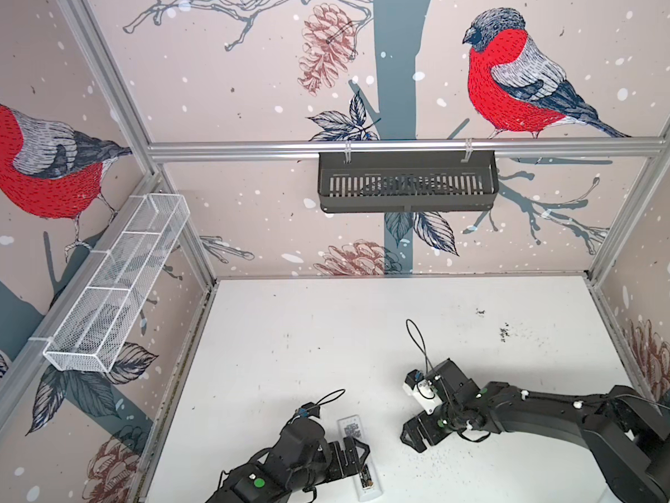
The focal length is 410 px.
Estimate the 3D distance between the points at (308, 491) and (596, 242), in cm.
104.9
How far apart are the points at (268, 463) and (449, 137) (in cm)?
81.6
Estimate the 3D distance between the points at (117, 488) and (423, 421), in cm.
67.1
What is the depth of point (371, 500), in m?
0.827
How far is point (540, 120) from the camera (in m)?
0.944
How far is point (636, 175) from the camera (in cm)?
102.4
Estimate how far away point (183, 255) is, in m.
1.179
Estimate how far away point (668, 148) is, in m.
0.938
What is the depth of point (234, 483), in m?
0.592
